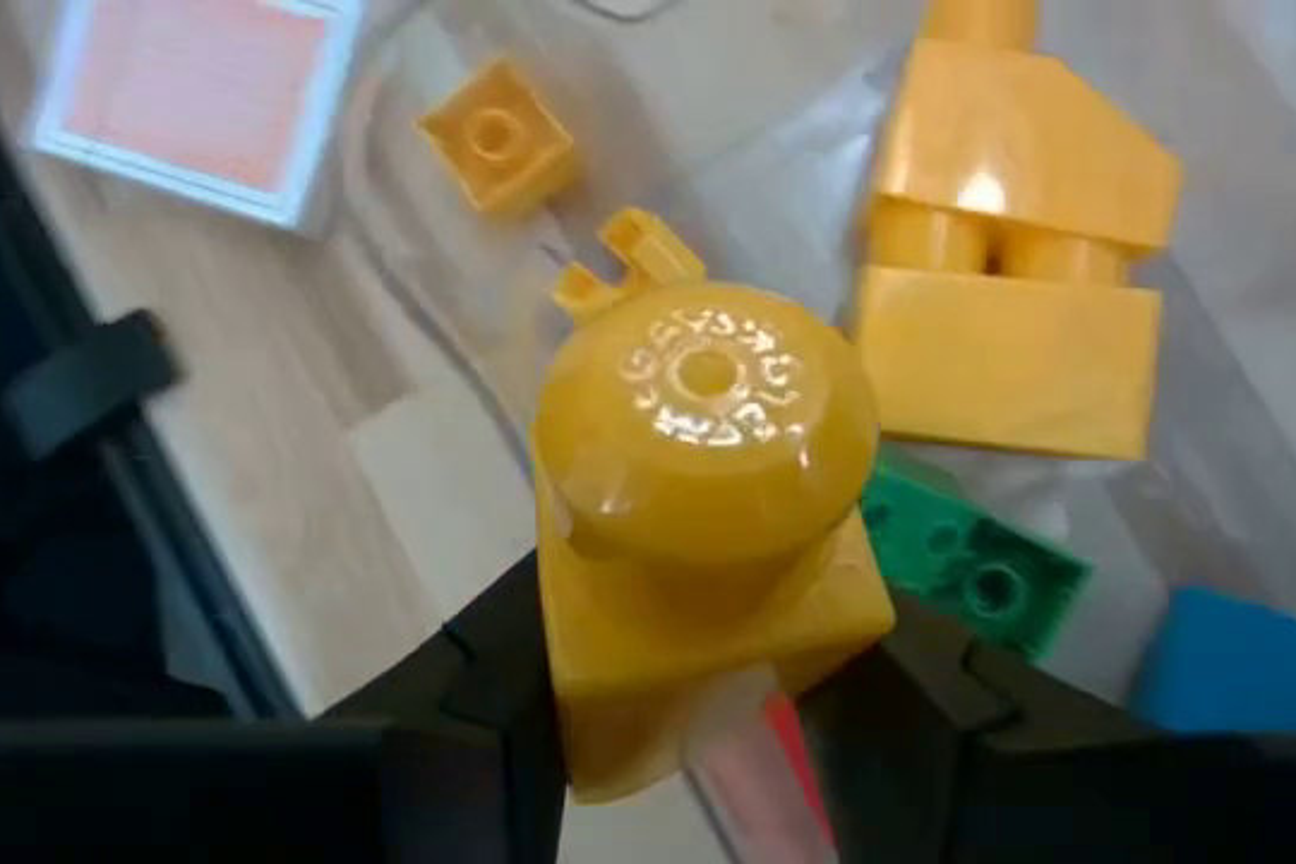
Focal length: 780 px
Estimate the yellow plastic brick @ (502, 142)'s real width, not how big it looks in the image. Answer in centimeters. 3.0 centimetres.
